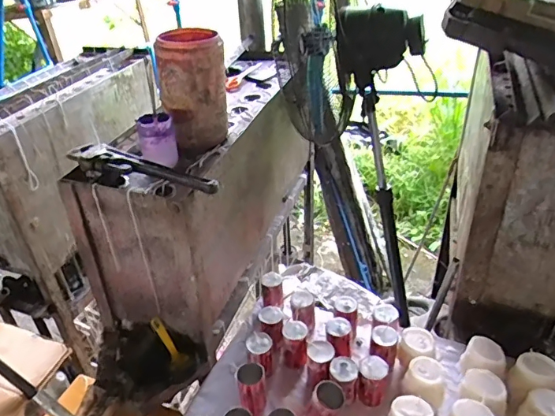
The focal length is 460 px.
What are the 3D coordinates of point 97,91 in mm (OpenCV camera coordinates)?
(-550, -357, 1370)

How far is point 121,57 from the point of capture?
154.8 cm

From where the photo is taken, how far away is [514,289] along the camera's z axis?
3.244 feet

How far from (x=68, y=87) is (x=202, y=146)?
2.358 feet

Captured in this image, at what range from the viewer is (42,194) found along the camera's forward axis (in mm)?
1236

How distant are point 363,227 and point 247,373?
112.2cm

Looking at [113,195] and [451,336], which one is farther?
[451,336]

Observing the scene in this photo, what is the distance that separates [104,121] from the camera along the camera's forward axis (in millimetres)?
1429

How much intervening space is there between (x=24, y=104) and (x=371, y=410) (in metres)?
1.13

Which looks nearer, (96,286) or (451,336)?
(96,286)

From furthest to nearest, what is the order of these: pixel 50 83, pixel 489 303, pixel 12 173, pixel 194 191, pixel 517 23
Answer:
pixel 50 83 → pixel 12 173 → pixel 489 303 → pixel 517 23 → pixel 194 191

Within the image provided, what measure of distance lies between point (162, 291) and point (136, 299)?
8.8 centimetres

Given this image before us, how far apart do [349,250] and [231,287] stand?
85.0 cm

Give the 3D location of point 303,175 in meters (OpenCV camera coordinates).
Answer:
(0.082, -0.107, 1.501)

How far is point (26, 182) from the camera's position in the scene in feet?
3.88

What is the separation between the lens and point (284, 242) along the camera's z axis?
1.78 meters

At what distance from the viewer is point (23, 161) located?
117.0cm

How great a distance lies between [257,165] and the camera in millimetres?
1053

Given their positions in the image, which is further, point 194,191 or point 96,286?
point 96,286

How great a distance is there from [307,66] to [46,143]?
0.73 meters

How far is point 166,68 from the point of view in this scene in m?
0.83

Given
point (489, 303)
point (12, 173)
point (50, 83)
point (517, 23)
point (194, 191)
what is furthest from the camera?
point (50, 83)

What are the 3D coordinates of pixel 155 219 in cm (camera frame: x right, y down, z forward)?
(-20.7, 1.9, 76.8)
